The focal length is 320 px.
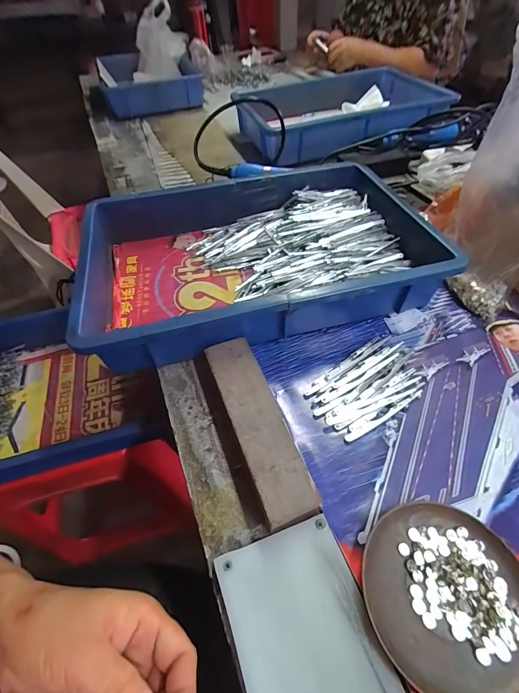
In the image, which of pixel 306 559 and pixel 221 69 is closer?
pixel 306 559

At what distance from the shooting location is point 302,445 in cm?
30.6

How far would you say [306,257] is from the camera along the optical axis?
1.414 feet

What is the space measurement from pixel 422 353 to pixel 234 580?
298 millimetres

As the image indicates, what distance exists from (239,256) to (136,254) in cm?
16.5

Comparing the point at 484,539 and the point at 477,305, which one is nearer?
the point at 484,539

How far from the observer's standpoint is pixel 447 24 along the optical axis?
91.8 cm

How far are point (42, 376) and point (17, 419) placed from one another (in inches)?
3.38

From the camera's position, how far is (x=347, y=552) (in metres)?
0.251

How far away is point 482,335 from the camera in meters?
0.388

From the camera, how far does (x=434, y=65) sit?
3.298 feet

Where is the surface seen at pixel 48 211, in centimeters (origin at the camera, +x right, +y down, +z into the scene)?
(-68.4, -43.8, 104.1)

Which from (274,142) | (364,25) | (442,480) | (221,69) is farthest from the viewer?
(221,69)

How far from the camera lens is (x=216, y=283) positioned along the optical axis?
461 mm

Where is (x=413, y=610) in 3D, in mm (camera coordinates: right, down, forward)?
(108, 185, 225)

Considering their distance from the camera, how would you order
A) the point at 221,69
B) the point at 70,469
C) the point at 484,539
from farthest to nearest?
the point at 221,69, the point at 70,469, the point at 484,539

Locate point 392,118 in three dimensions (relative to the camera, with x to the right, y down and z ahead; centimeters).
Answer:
(27.9, -48.0, 67.5)

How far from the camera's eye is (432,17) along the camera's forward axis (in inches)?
35.35

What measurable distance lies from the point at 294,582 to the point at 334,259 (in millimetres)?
346

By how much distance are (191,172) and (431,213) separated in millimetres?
506

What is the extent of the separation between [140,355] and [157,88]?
0.952m

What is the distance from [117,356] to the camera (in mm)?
321

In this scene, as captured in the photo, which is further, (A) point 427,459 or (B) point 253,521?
(A) point 427,459
